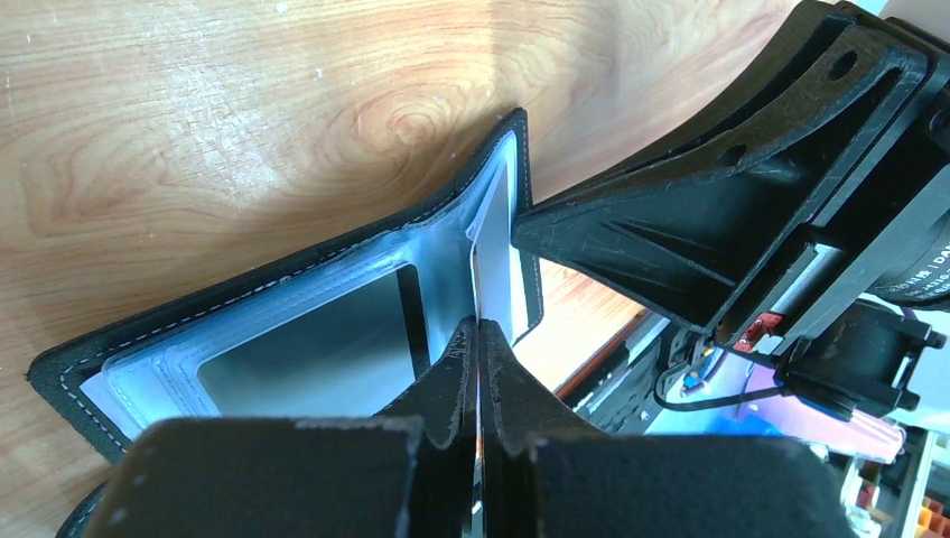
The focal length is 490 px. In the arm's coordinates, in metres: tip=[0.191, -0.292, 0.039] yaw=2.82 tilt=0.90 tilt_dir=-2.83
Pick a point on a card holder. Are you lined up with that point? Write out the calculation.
Card holder: at (305, 339)
Spot straight below the gripper: (429, 305)
Gap right in the image ~ -0.044 m
Gap up in the image ~ 0.004 m
Image right, in the arm's axes = (cos(yaw), sin(yaw)) = (cos(2.82), sin(2.82)) = (-0.949, 0.316)
Image up, in the arm's axes = (-sin(yaw), cos(yaw)) = (-0.316, -0.949)
Move = gap right * image right + gap up * image up = -0.044 * (-0.949, 0.316) + 0.004 * (-0.316, -0.949) = (0.040, -0.018) m
Target = tip + move = (0.191, -0.292) + (0.040, -0.018) = (0.231, -0.310) m
Length of the move = sqrt(0.040**2 + (-0.018)**2) = 0.044 m
Lined up (within 0.02 m)? 0.044 >= 0.02, so no
